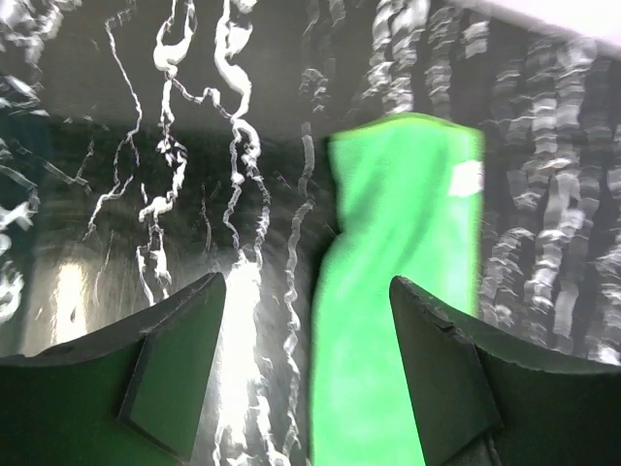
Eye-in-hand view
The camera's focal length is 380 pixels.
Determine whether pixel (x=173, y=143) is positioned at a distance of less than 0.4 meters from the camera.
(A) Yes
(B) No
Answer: (A)
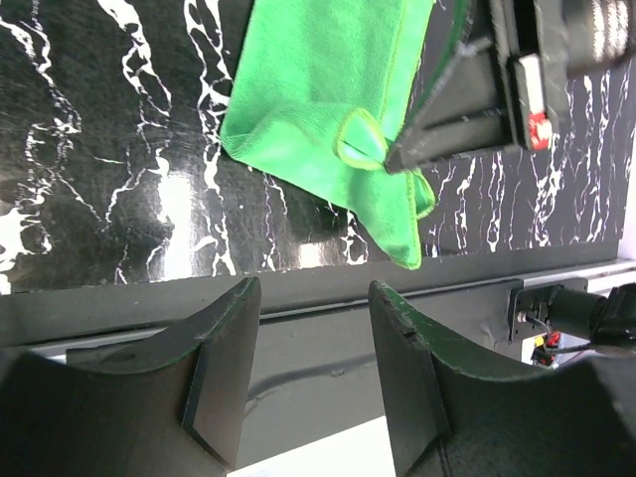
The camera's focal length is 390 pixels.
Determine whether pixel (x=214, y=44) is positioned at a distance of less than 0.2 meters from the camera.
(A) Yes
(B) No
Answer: (B)
